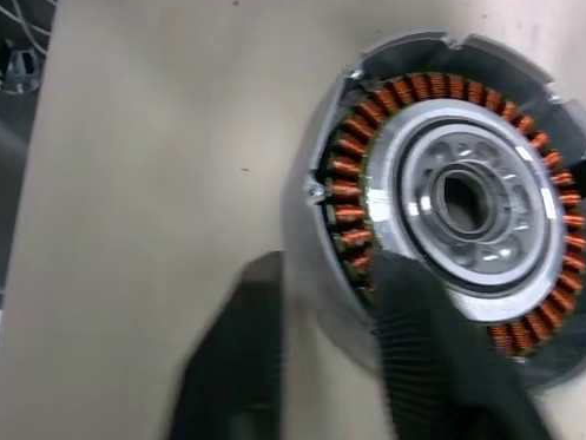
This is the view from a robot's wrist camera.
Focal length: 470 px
What depth does the camera see pixel column 498, row 335 at?
11.4 centimeters
What is the distance between the camera and the motor housing at column 458, row 197?
12.3 centimeters
What distance is pixel column 99, row 80 from the camera at?
11.3 centimeters
distance pixel column 450, row 215 and pixel column 335, row 359
4.6 centimeters
Measure the motor housing at column 458, row 197 to pixel column 498, row 335, straight line.
3.6 centimeters
Where along the depth axis is pixel column 179, row 92, counting from the camera?
11.9 centimeters
